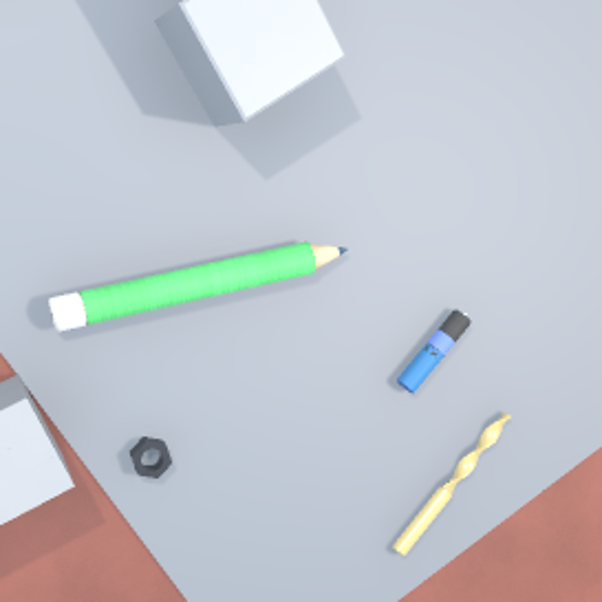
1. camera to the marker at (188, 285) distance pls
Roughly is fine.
42 cm
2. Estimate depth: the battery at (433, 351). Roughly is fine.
47 cm
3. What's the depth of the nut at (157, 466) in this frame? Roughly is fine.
44 cm
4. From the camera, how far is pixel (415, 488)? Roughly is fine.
49 cm
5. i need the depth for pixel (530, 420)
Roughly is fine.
50 cm
